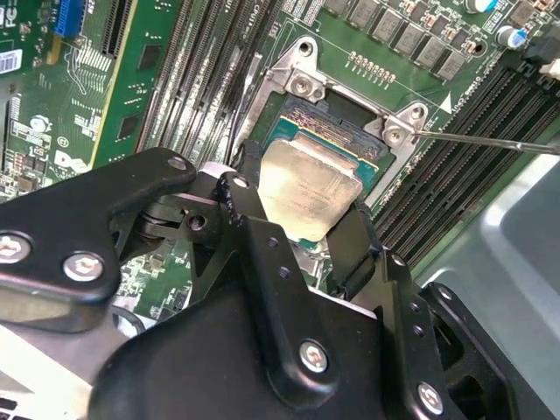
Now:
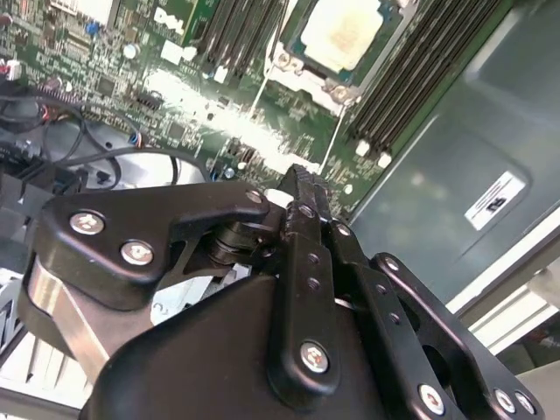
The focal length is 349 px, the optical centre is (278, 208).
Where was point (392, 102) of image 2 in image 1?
hidden
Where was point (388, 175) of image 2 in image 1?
hidden
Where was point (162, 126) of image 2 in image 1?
hidden
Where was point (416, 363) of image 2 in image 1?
on the gripper
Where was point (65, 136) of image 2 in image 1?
out of view
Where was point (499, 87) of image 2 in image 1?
[528, 278]
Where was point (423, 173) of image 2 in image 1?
hidden
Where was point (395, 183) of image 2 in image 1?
hidden
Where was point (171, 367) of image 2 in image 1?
on the gripper
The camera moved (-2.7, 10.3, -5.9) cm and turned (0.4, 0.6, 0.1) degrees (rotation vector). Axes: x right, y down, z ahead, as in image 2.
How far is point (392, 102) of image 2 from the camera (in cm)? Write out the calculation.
Match in image 1: hidden, so can't triangulate
Depth by eye ~ 25.6 cm
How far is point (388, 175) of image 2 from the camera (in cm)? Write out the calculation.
Match in image 1: hidden, so can't triangulate
Depth by eye ~ 28.0 cm
